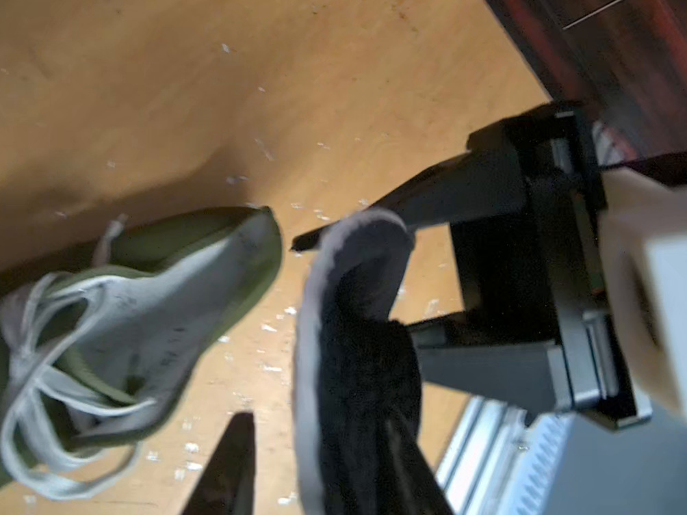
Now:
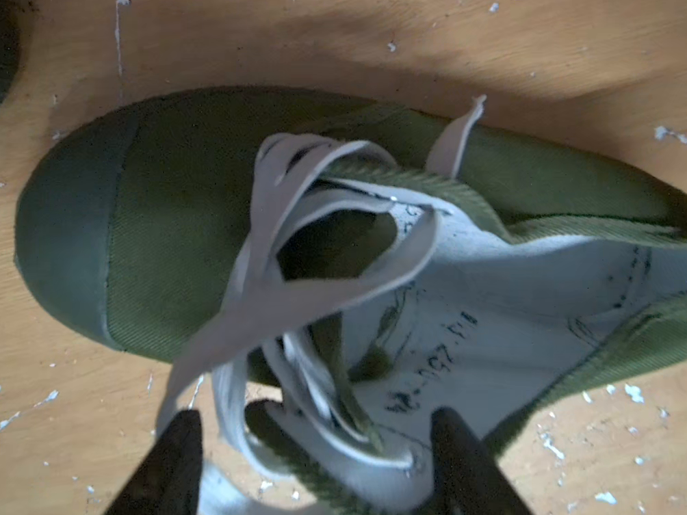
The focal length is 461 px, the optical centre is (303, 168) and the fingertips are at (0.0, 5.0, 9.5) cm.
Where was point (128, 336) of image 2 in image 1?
out of view
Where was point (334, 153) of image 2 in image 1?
[38, 286]
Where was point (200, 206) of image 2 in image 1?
out of view
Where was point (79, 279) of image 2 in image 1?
out of view
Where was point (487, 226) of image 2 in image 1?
[136, 276]
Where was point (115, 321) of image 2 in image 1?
out of view
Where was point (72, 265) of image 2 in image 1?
out of view
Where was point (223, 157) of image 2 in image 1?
out of view
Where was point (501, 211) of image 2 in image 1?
[142, 265]
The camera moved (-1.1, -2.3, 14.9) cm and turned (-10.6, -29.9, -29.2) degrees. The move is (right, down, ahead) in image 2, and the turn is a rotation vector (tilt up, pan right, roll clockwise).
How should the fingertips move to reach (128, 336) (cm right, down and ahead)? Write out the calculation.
In image 1: out of view, so can't triangulate
Depth ≈ 16.2 cm
Right of the camera ≈ -6.2 cm
Down from the camera ≈ 5.5 cm
Offset = (right, down, depth) - fingertips = (-6.2, 5.5, 16.2) - (0.0, 5.0, 9.5) = (-6.2, 0.5, 6.7) cm
Would closing now pinch that exact spot? no
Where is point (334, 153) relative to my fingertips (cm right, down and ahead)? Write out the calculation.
In image 1: (38, 286)
Lens distortion: small, but non-square pixels can throw off triangulation
Depth ≈ 12.6 cm
Right of the camera = (x - centre x) * depth / focal length = (334 - 303) * 12.6 / 461 = 0.8 cm
Down from the camera = (y - centre y) * depth / focal length = (153 - 168) * 12.6 / 461 = -0.4 cm
Offset = (right, down, depth) - fingertips = (0.8, -0.4, 12.6) - (0.0, 5.0, 9.5) = (0.8, -5.4, 3.1) cm
Would closing now pinch that exact spot? no
